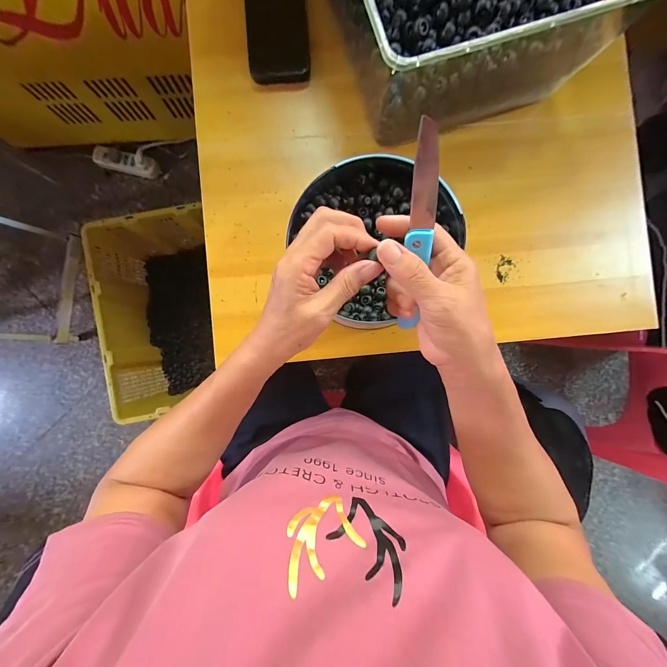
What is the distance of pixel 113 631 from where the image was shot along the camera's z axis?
0.155 meters

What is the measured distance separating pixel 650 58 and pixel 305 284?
1.081 meters

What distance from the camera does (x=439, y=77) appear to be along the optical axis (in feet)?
0.972

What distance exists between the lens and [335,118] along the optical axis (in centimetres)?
38.7

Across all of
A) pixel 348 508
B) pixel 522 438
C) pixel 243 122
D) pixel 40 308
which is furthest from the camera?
pixel 40 308

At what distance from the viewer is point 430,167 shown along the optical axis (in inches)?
7.89

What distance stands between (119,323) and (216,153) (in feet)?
1.834

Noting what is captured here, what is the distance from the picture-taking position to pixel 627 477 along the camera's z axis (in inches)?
34.77

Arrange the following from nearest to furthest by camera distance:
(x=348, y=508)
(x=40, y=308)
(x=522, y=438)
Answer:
(x=348, y=508) → (x=522, y=438) → (x=40, y=308)

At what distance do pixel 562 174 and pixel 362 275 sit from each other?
1.175ft

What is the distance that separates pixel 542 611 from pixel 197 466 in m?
0.297

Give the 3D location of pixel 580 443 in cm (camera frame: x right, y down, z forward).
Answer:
(49.5, 22.1, 57.4)

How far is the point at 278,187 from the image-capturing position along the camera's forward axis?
38.8cm

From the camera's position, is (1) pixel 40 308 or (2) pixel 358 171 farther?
(1) pixel 40 308

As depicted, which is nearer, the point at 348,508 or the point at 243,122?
the point at 348,508

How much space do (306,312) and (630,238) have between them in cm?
46.4

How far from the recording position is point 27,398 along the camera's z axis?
34.94 inches

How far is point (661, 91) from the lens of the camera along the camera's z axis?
2.218 ft

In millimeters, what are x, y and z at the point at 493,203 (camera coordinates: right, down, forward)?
(219, -178, 393)

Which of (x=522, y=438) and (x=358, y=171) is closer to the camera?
(x=522, y=438)

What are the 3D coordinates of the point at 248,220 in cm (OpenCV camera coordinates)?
(-11.4, -15.2, 38.5)

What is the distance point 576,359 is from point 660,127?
1.997 feet

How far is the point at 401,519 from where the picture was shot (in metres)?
0.218
